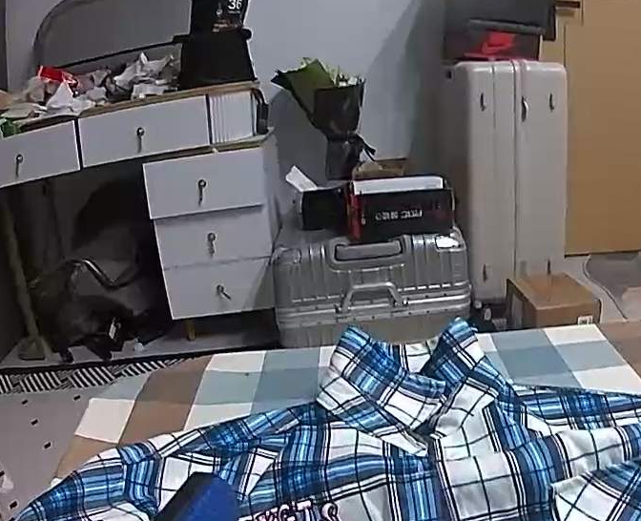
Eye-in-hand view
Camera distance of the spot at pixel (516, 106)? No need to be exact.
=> 55 inches
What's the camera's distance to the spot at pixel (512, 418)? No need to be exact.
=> 17 inches
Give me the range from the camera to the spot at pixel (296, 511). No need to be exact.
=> 14 inches
